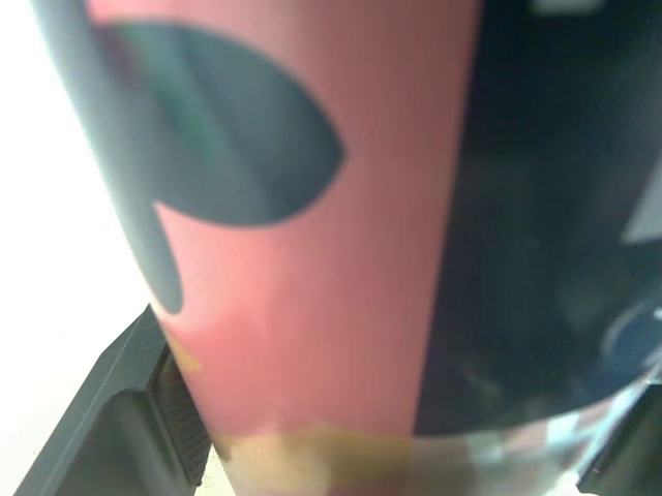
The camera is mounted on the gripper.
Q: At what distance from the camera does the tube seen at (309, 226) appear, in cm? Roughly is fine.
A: 6
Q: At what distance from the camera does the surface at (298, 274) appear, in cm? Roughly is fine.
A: 6
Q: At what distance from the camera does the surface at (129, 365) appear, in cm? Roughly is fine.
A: 7
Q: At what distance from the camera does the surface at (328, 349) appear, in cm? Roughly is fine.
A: 7
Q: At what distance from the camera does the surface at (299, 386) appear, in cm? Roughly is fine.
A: 7
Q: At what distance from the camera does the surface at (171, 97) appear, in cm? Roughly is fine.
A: 5
